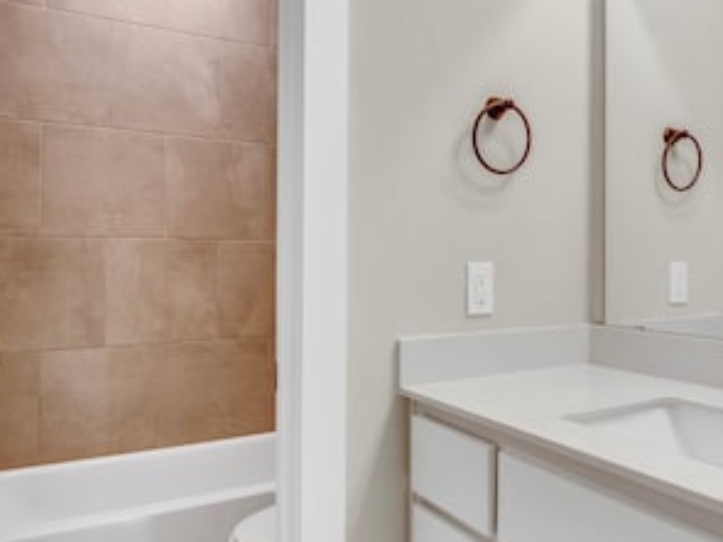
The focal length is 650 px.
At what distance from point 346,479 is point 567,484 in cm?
53

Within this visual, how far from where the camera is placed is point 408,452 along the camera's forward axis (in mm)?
1413

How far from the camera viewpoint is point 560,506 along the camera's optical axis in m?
0.97

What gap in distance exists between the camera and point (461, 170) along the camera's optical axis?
1.44 metres

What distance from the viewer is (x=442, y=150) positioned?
4.64 ft

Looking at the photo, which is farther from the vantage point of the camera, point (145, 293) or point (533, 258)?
point (145, 293)

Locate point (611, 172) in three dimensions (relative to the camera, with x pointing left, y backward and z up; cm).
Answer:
(-64, -157, 25)

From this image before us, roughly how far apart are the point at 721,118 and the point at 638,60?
268 millimetres

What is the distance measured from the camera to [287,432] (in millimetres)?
1331

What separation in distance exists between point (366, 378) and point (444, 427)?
0.65 feet

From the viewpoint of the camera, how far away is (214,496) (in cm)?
238

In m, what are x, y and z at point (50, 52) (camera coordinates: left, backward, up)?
(1.13, -2.61, 0.82)

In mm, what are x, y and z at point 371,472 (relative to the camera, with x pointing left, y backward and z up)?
(-32, -1386, -418)

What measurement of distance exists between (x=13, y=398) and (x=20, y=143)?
36.7 inches

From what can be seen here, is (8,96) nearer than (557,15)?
No

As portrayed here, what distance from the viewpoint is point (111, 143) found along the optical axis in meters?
2.72

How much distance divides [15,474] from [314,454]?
173 cm

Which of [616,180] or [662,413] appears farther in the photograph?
[616,180]

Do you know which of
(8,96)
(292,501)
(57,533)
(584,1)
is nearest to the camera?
(292,501)

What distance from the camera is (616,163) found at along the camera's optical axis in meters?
1.56

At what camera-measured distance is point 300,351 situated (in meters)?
1.30

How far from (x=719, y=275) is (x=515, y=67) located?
67cm

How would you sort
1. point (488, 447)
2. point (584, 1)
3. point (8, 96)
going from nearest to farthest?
point (488, 447)
point (584, 1)
point (8, 96)
